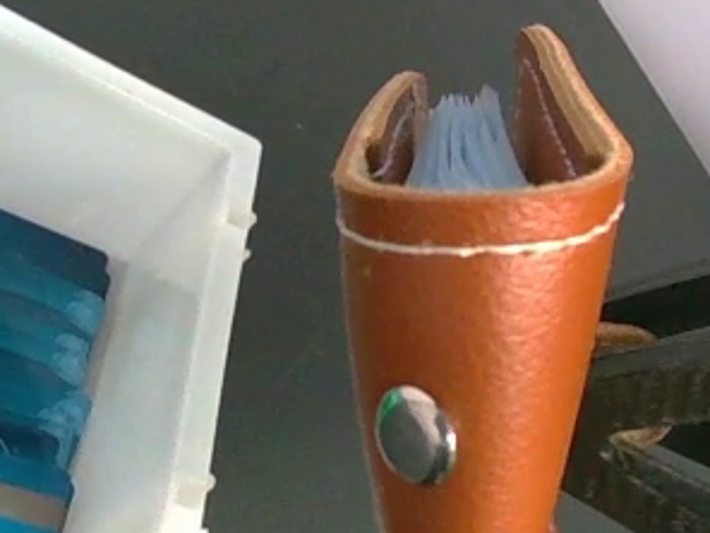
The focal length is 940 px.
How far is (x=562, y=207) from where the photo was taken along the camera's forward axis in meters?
0.06

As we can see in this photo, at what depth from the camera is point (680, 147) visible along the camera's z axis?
0.69 meters

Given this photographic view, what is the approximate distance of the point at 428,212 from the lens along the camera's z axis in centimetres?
5.7

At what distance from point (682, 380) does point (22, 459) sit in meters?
0.21

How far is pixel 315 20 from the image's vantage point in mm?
498

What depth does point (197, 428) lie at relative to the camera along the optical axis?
0.25m

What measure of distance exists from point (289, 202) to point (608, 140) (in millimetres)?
360

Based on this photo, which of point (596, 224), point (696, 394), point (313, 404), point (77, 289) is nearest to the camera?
point (596, 224)

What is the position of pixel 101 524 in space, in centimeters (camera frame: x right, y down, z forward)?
(-6.8, 6.9, 26.0)

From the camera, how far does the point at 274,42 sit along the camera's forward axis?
0.47 metres

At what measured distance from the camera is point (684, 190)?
0.66 metres

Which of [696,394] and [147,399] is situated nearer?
[696,394]

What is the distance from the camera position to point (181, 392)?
25.3cm

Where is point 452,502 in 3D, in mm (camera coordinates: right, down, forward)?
(7, 17, 66)

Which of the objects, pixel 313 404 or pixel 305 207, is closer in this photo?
pixel 313 404

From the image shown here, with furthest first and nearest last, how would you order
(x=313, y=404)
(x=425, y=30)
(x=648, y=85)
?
(x=648, y=85)
(x=425, y=30)
(x=313, y=404)

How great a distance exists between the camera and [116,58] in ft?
1.32

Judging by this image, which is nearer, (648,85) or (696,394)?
(696,394)

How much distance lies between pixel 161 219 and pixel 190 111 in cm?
4.5

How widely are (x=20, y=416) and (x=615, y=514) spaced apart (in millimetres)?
202

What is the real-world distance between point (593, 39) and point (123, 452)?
536 millimetres

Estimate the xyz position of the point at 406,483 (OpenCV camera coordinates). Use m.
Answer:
(0.004, 0.015, 0.066)

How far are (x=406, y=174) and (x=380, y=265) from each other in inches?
0.69
